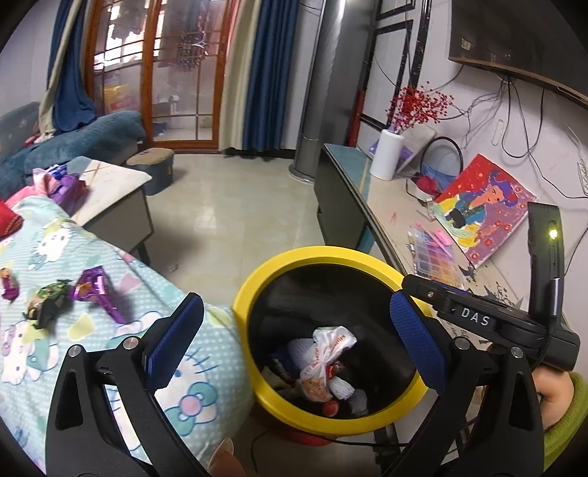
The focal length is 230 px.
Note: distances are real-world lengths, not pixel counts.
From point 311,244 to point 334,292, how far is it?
2.593 ft

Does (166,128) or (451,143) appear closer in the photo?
(451,143)

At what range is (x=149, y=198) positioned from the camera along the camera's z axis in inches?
49.97

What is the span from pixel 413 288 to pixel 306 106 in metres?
1.611

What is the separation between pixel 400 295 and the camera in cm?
10.1

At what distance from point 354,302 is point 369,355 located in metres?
0.115

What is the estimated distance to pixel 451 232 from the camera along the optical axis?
59.9cm

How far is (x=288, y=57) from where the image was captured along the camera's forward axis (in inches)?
53.90

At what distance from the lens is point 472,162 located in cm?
58.8

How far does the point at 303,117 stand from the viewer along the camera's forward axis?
1519 mm

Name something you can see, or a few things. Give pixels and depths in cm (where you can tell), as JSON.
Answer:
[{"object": "yellow-rimmed bin", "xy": [369, 261], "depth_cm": 34.7}, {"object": "Hello Kitty quilt", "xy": [71, 238]}]

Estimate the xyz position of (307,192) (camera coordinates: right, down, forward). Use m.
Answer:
(0.094, -0.322, 1.594)

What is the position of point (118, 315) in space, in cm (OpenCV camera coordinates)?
(-15.4, 6.9, 15.0)

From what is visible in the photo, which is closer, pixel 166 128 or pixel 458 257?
pixel 458 257

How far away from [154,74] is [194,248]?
1.921 metres

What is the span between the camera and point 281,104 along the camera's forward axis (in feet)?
5.369

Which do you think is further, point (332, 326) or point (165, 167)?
point (165, 167)

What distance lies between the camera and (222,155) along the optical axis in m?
1.917
